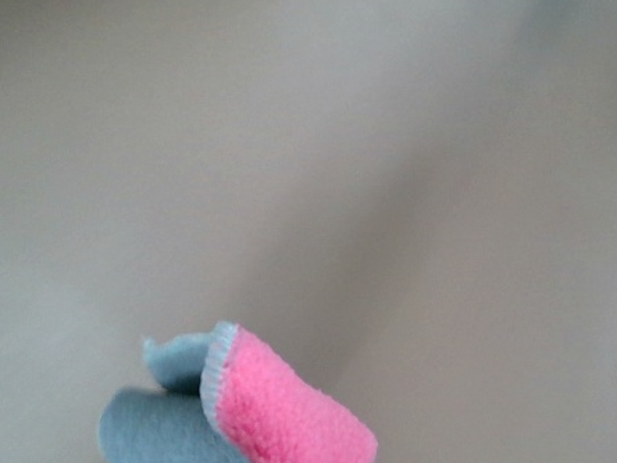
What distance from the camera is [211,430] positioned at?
6.77 inches

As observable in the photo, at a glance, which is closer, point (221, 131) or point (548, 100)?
point (221, 131)

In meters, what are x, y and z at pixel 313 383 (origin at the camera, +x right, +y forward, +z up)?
(0.004, 0.447, -0.128)

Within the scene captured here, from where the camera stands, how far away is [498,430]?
49.6cm

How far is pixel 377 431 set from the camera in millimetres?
453

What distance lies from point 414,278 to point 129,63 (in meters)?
0.318

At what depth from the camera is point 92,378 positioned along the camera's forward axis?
392 mm

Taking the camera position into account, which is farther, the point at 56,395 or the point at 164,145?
the point at 164,145

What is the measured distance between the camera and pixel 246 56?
0.532m

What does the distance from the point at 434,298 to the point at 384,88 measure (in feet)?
0.756

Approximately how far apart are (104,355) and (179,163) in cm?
16.8

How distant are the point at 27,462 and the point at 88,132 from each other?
24.8cm

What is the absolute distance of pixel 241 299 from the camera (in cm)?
45.1

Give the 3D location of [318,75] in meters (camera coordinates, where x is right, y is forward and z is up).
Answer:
(0.012, 0.556, 0.155)

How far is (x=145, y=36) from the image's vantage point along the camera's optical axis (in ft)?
1.637

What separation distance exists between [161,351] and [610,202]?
0.656 metres

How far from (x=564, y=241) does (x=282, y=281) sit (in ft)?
1.167

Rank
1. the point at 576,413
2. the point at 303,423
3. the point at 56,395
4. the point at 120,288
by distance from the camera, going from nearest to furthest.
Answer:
the point at 303,423 < the point at 56,395 < the point at 120,288 < the point at 576,413

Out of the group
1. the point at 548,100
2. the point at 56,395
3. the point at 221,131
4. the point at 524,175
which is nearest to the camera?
the point at 56,395

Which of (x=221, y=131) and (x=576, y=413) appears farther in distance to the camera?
(x=576, y=413)

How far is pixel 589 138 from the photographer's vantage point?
689 millimetres

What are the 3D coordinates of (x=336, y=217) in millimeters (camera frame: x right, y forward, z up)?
(27, 509, 12)

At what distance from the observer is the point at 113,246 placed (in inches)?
16.88
